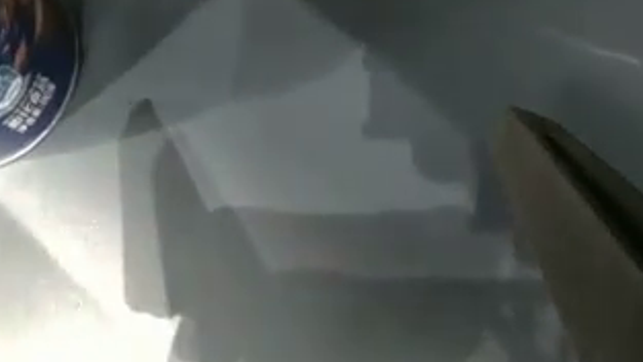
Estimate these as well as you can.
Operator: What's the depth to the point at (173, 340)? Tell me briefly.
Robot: The camera is 19.2cm from the point at (173, 340).
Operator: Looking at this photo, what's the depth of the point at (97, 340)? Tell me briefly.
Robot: About 19.0cm.
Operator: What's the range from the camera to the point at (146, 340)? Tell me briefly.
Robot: I'd say 19.2cm.
